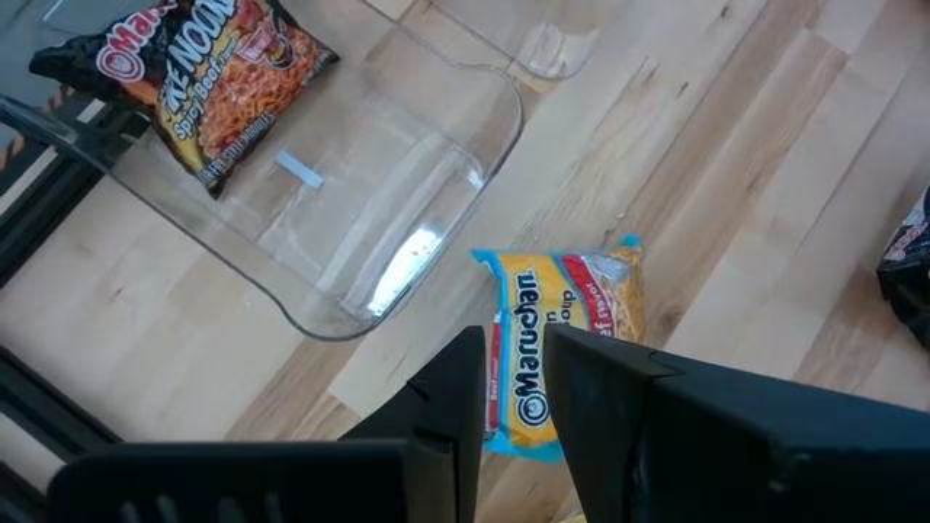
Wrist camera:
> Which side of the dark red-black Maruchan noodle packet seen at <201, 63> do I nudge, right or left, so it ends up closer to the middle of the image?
left
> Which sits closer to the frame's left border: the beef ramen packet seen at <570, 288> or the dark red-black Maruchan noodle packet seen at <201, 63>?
the dark red-black Maruchan noodle packet
